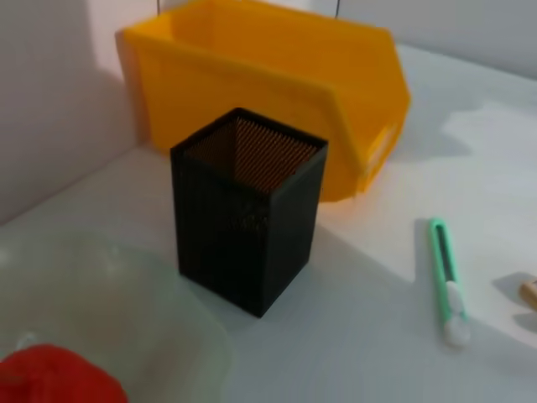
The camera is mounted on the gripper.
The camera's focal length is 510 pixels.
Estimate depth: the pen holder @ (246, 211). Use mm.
Approximately 295 mm

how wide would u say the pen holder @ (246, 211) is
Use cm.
Approximately 10.1 cm

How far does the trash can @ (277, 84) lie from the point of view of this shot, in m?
Approximately 0.380 m

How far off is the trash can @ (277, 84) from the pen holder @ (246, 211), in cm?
Approximately 12.8 cm

